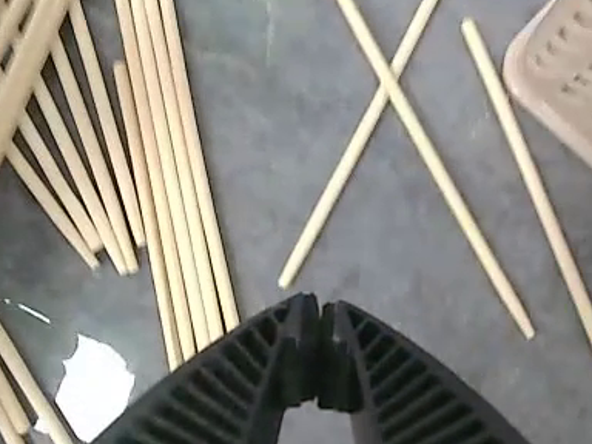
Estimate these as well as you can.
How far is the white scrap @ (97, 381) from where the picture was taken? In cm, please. Approximately 29.2 cm
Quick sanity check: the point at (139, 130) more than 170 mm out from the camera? Yes
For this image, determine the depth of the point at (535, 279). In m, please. Approximately 0.280 m
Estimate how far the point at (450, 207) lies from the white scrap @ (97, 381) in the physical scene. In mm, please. Approximately 159 mm
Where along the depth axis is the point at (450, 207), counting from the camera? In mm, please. Approximately 282 mm
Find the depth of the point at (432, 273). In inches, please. Approximately 11.2 in
